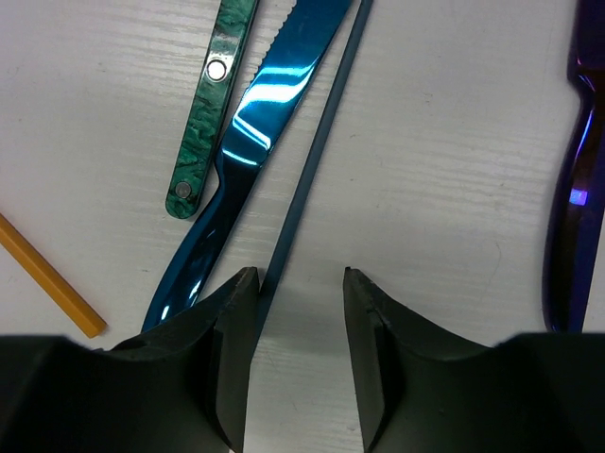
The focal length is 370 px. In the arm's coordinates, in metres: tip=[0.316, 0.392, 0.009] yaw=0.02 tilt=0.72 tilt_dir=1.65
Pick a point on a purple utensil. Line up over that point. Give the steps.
Purple utensil: at (573, 169)
Spot straight below the gripper: (299, 275)
Offset right in the image: about 0.103 m
Offset up in the image: about 0.041 m
Image right, in the arm's axes = (cos(yaw), sin(yaw)) = (cos(0.02), sin(0.02)) = (1.000, 0.020)
Image up, in the arm's axes = (-sin(yaw), cos(yaw)) = (-0.020, 1.000)
Move = offset right * image right + offset up * image up = 0.103 * (1.000, 0.020) + 0.041 * (-0.020, 1.000) = (0.102, 0.043) m
Target = tip + move = (0.316, 0.392) + (0.102, 0.043) = (0.418, 0.435) m
Length of the move = sqrt(0.102^2 + 0.043^2) = 0.111 m
Lined up to begin with (within 0.02 m)? 0.111 >= 0.02, so no
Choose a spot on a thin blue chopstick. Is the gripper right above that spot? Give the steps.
Thin blue chopstick: at (313, 160)
Spot straight below the gripper: (299, 275)
Offset right in the image: about 0.006 m
Offset up in the image: about 0.045 m
Image right, in the arm's axes = (cos(yaw), sin(yaw)) = (cos(0.02), sin(0.02)) = (1.000, 0.020)
Image up, in the arm's axes = (-sin(yaw), cos(yaw)) = (-0.020, 1.000)
Move = offset right * image right + offset up * image up = 0.006 * (1.000, 0.020) + 0.045 * (-0.020, 1.000) = (0.005, 0.045) m
Target = tip + move = (0.316, 0.392) + (0.005, 0.045) = (0.321, 0.437) m
Length of the move = sqrt(0.005^2 + 0.045^2) = 0.045 m
Lined up (within 0.02 m)? 0.045 >= 0.02, so no
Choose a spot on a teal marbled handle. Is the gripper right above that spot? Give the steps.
Teal marbled handle: at (208, 109)
Spot straight below the gripper: (299, 275)
Offset right in the image: about -0.032 m
Offset up in the image: about 0.065 m
Image right, in the arm's axes = (cos(yaw), sin(yaw)) = (cos(0.02), sin(0.02)) = (1.000, 0.020)
Image up, in the arm's axes = (-sin(yaw), cos(yaw)) = (-0.020, 1.000)
Move = offset right * image right + offset up * image up = -0.032 * (1.000, 0.020) + 0.065 * (-0.020, 1.000) = (-0.033, 0.064) m
Target = tip + move = (0.316, 0.392) + (-0.033, 0.064) = (0.283, 0.456) m
Length of the move = sqrt((-0.033)^2 + 0.064^2) = 0.072 m
Lined up (within 0.02 m)? 0.072 >= 0.02, so no
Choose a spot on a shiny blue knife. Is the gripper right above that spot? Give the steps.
Shiny blue knife: at (250, 142)
Spot straight below the gripper: (299, 275)
Offset right in the image: about -0.018 m
Offset up in the image: about 0.052 m
Image right, in the arm's axes = (cos(yaw), sin(yaw)) = (cos(0.02), sin(0.02)) = (1.000, 0.020)
Image up, in the arm's axes = (-sin(yaw), cos(yaw)) = (-0.020, 1.000)
Move = offset right * image right + offset up * image up = -0.018 * (1.000, 0.020) + 0.052 * (-0.020, 1.000) = (-0.019, 0.052) m
Target = tip + move = (0.316, 0.392) + (-0.019, 0.052) = (0.297, 0.444) m
Length of the move = sqrt((-0.019)^2 + 0.052^2) = 0.055 m
Lined up (within 0.02 m)? 0.055 >= 0.02, so no
